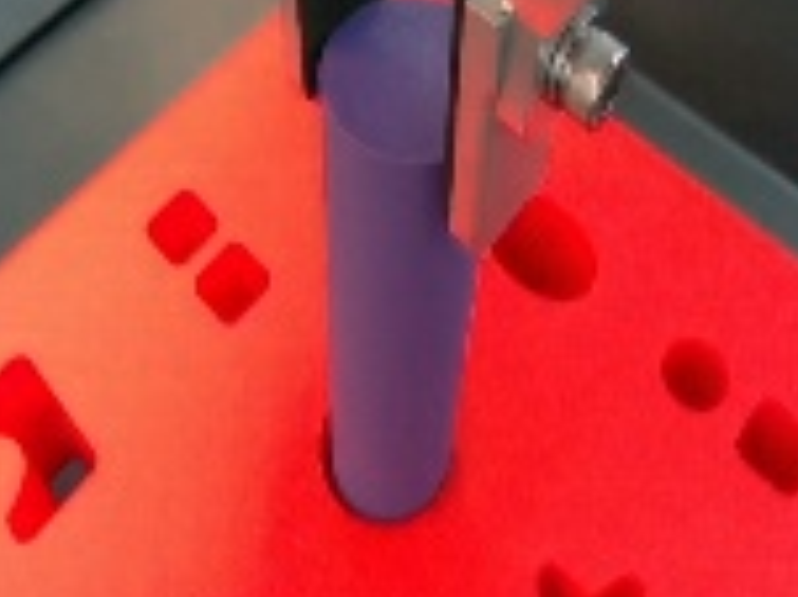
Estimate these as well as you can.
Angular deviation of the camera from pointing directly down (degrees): 35°
